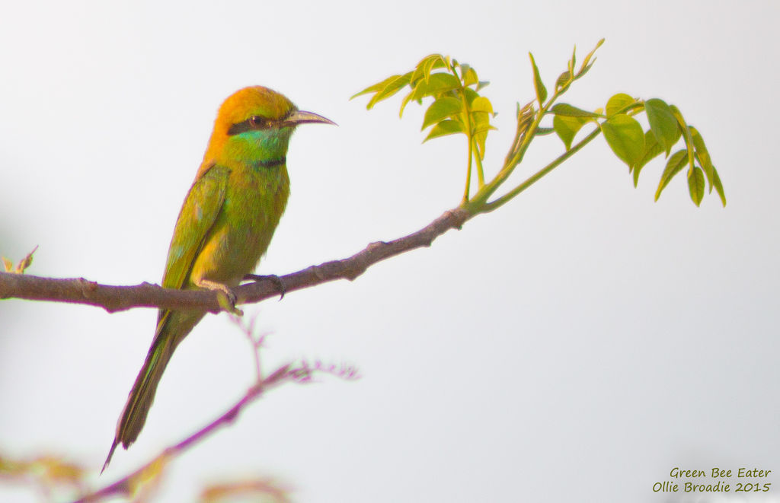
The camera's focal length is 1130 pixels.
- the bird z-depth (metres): 0.498
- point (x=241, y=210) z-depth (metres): 0.500
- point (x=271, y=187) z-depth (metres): 0.510
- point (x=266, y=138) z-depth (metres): 0.515
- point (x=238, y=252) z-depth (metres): 0.499
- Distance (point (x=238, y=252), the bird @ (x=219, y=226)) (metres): 0.014
